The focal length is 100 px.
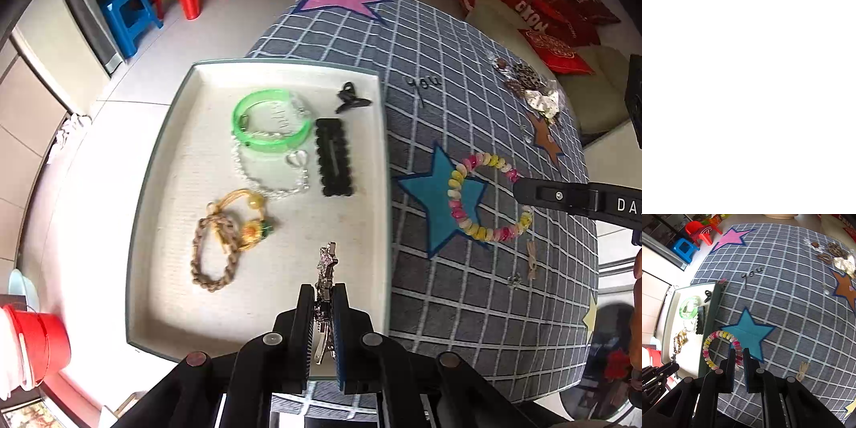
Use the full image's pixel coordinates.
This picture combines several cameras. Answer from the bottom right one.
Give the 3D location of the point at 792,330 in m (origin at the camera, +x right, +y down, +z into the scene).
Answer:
(0.095, 0.018, 0.205)

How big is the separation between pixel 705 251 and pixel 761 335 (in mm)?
1648

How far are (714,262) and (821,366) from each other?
1.480ft

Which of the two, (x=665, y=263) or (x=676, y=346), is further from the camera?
(x=665, y=263)

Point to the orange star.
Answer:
(846, 288)

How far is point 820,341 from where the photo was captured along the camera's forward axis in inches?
7.17

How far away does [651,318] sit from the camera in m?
1.024

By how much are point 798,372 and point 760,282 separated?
232mm

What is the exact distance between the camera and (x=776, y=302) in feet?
0.742

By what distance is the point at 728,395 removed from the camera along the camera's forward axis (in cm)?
20.5

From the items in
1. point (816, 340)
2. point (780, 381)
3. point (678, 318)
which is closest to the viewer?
point (780, 381)

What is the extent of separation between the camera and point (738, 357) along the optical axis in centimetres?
12.4

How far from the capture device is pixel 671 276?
3.604ft

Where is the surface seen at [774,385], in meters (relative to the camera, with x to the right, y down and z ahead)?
(0.018, 0.042, 0.056)

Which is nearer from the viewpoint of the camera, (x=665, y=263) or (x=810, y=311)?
(x=810, y=311)

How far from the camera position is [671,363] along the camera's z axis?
161 mm

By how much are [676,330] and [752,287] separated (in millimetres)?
294

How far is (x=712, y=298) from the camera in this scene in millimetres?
234

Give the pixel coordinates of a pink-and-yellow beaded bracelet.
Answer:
[714, 345]
